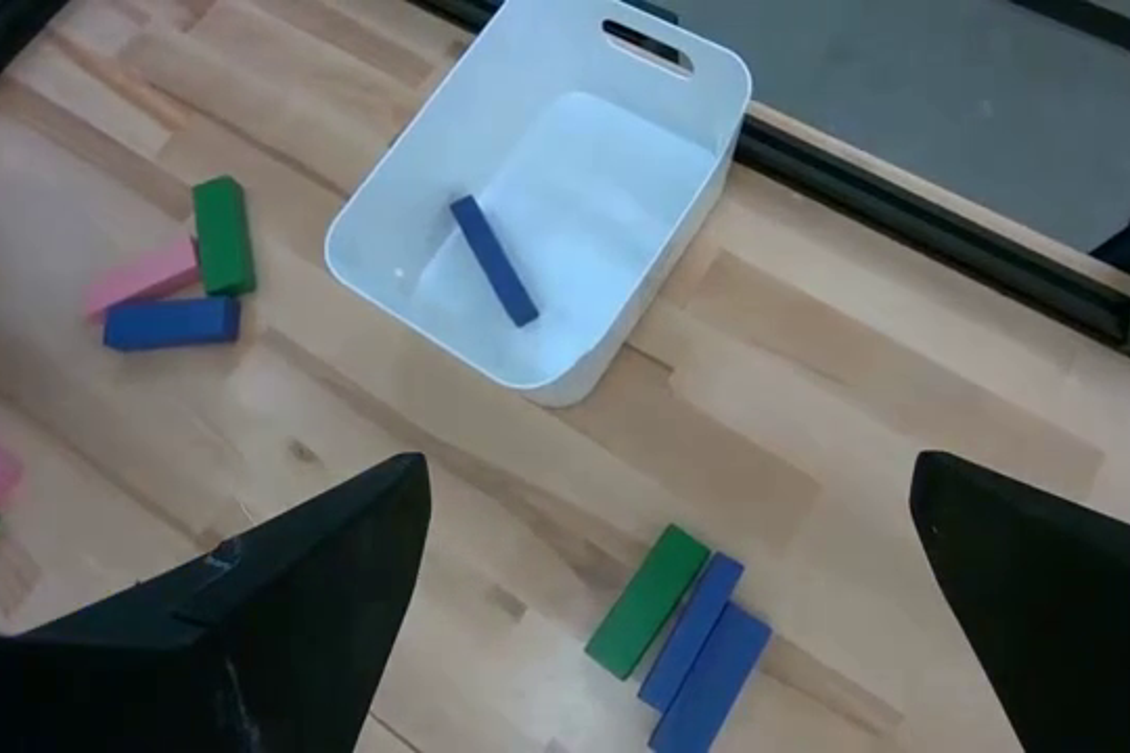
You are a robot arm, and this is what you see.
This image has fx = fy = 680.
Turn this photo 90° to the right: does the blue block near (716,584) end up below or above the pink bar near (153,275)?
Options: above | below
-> below
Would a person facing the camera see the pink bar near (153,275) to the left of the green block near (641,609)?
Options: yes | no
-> no
